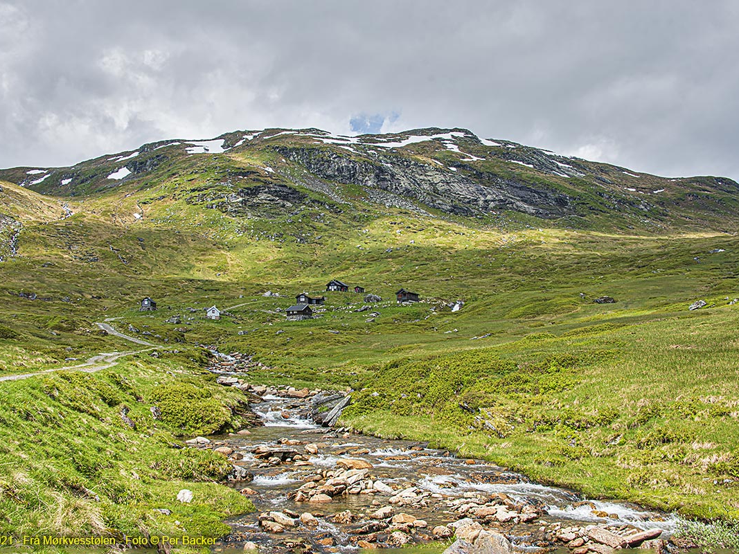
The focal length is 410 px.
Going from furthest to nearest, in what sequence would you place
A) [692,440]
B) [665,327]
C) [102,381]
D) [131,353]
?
1. [131,353]
2. [665,327]
3. [102,381]
4. [692,440]

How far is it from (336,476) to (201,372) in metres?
44.9

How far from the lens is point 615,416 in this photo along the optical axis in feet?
92.5

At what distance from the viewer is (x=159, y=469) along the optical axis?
69.2 ft

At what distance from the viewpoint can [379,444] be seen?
32.0m

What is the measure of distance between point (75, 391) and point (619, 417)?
112ft

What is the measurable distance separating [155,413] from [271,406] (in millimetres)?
15201

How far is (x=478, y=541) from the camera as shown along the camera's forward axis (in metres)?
15.1

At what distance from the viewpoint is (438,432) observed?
108 ft

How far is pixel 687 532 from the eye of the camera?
1590cm

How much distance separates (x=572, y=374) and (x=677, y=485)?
17.1m

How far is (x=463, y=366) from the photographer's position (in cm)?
4484

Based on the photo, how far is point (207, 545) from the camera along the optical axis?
14965 mm

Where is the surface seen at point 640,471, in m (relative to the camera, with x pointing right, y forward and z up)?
(14.41, 22.14, -10.39)

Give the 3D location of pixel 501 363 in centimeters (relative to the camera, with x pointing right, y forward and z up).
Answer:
(1368, 4301, -906)

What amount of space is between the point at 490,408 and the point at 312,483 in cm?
1818

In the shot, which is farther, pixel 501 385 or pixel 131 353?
pixel 131 353

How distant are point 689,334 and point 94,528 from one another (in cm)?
5137

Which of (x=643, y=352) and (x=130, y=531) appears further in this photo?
(x=643, y=352)

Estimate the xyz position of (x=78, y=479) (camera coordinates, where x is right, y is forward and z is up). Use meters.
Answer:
(-10.45, 14.71, -7.29)

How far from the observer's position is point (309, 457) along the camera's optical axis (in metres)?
27.5

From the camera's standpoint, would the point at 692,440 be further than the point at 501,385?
No

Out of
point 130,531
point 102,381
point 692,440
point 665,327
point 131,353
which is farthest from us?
point 131,353
